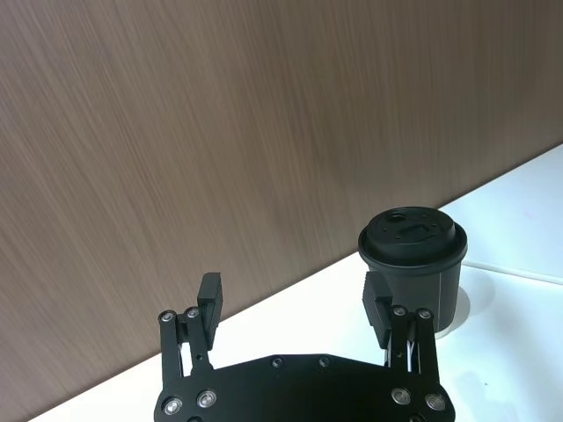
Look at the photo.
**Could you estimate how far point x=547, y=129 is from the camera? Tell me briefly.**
Roughly 58.7cm.

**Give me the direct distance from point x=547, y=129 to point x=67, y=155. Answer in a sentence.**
I get 71.2cm.

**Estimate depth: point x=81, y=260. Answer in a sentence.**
It's roughly 33.8cm from the lens.

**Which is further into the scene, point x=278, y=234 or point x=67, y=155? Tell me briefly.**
Point x=278, y=234, I'd say.

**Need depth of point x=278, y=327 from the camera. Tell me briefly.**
39.2cm.

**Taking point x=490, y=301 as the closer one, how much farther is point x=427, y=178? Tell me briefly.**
Something like 16.0cm.

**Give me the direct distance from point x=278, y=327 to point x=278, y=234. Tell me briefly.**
Roughly 10.8cm in a straight line.

